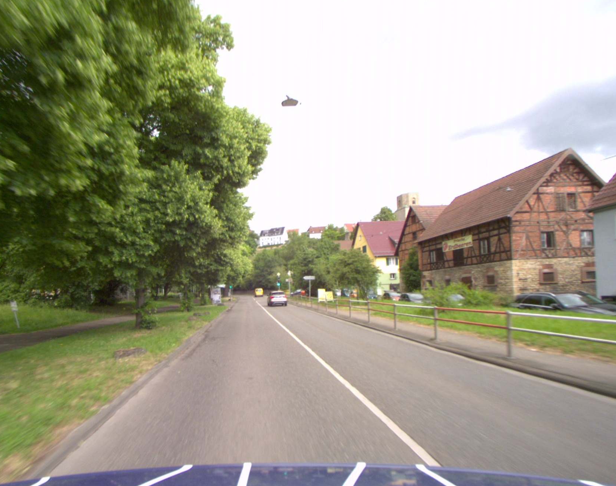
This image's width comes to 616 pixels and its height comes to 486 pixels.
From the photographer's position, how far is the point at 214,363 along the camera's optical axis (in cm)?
743

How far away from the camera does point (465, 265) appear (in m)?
33.2

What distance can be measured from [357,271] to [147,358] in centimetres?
1896

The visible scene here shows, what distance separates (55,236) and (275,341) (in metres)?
7.09

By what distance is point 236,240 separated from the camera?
14251 millimetres

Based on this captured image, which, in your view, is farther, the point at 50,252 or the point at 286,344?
the point at 286,344

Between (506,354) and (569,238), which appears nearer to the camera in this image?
(506,354)

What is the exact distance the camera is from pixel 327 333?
12939 mm

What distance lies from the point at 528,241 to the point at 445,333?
69.0ft

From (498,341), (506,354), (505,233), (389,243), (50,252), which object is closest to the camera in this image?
(50,252)

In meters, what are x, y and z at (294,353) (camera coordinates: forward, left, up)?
(8.68, 0.40, -2.92)

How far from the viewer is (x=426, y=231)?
1597 inches

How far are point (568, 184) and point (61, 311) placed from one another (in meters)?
38.7

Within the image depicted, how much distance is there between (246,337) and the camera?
12025 millimetres

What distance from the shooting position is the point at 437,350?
30.0 feet

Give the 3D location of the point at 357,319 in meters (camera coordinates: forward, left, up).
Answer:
(17.49, -2.39, -3.94)

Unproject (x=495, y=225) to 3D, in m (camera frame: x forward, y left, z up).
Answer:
(30.25, -14.32, 1.04)

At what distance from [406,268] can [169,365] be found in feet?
125

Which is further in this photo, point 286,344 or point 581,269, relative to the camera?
point 581,269

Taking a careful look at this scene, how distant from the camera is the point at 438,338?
9.80 meters

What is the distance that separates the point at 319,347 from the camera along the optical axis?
31.6 ft

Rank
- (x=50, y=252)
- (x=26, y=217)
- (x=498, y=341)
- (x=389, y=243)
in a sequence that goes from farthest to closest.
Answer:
(x=389, y=243) > (x=498, y=341) > (x=50, y=252) > (x=26, y=217)

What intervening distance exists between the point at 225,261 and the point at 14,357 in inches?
712
